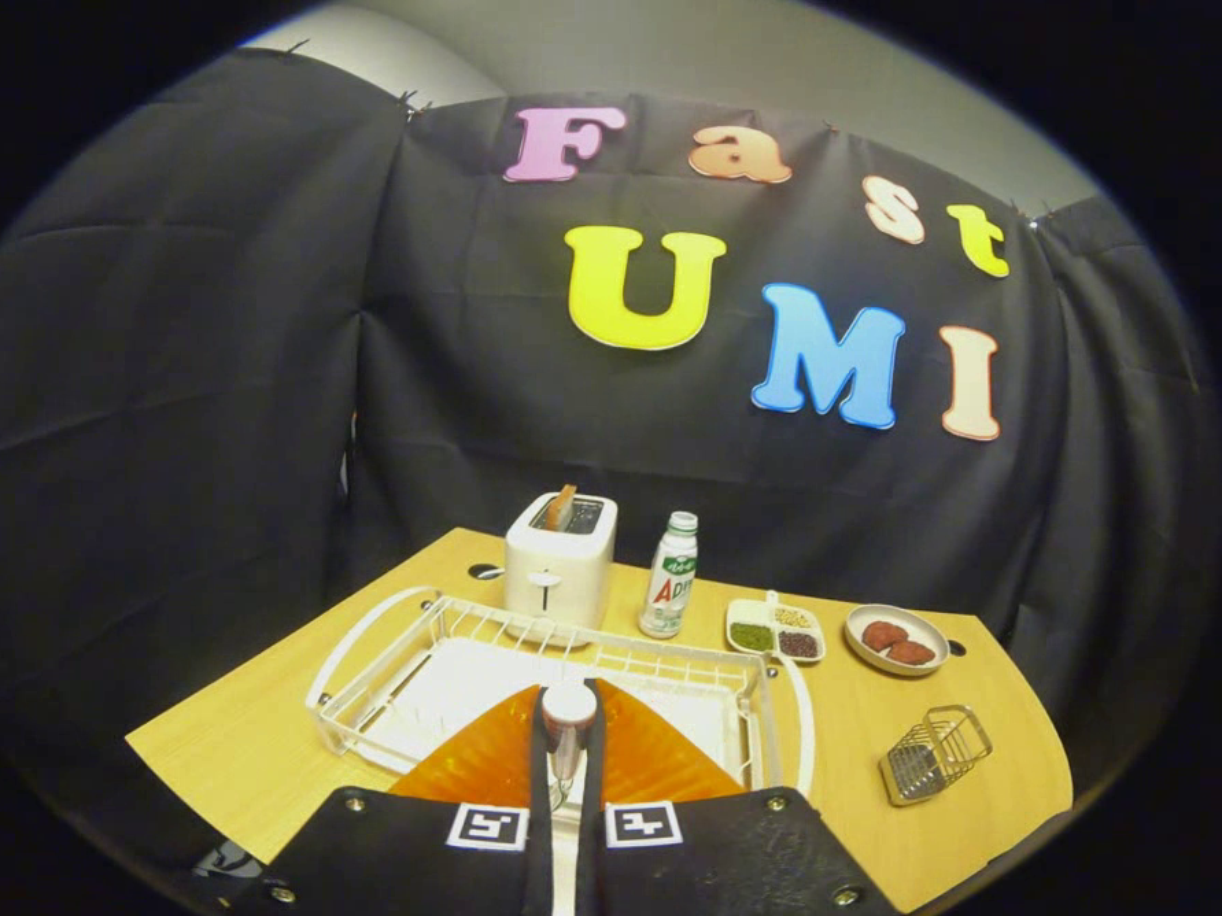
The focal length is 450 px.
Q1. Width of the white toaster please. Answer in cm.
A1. The white toaster: about 12 cm.

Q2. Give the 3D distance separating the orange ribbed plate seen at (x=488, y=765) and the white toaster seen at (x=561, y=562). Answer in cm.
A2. I'd say 40 cm.

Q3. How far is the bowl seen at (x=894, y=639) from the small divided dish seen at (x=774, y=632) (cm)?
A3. 21 cm or so.

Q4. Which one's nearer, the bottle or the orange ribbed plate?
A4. That would be the orange ribbed plate.

